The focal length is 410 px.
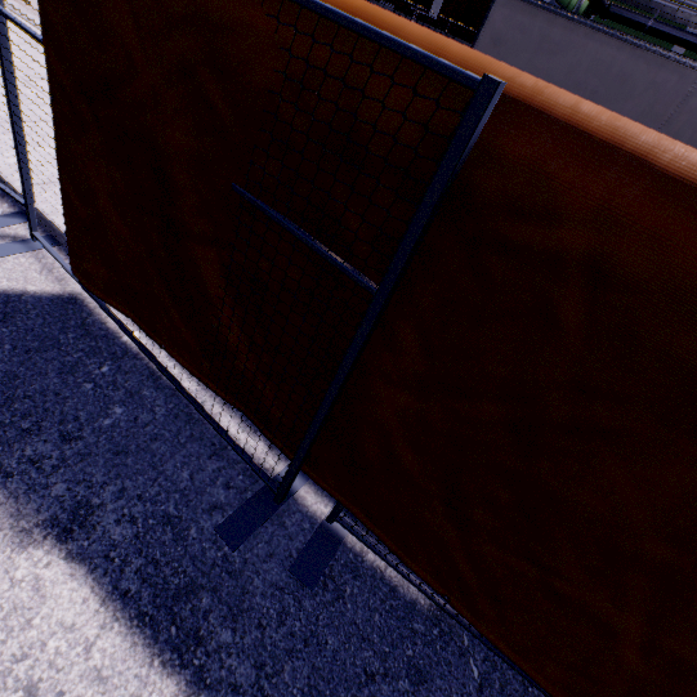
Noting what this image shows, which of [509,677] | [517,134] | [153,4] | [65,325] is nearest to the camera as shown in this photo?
[517,134]

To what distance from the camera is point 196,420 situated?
2.64 m

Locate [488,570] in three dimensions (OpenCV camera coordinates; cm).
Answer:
(59, 94, 184)

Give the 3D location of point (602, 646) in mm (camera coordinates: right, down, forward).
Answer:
(966, 1134, 1692)

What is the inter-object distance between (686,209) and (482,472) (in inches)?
41.6

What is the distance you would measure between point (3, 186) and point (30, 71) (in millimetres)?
2984

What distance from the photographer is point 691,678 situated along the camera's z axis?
1.55 metres

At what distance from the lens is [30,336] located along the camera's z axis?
2.61 meters

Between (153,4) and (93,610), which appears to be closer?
(153,4)

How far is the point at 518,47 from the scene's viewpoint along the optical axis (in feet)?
51.5

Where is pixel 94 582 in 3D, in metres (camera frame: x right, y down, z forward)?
(-1.17, 1.08, 1.89)

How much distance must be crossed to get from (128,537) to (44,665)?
53 cm

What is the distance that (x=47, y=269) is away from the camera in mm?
3047

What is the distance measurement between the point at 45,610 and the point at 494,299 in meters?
2.23

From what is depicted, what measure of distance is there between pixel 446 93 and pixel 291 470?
5.98 feet

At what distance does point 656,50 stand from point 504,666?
18.8 m

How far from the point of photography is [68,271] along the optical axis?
9.78ft

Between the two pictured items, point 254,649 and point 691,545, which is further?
point 254,649

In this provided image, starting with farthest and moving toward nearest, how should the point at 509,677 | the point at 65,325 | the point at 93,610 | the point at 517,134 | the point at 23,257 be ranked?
the point at 23,257
the point at 65,325
the point at 509,677
the point at 93,610
the point at 517,134

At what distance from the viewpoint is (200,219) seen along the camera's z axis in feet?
5.93

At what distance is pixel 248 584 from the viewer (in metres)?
2.12

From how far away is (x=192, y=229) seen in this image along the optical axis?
6.12ft

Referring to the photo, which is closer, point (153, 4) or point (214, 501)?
point (153, 4)
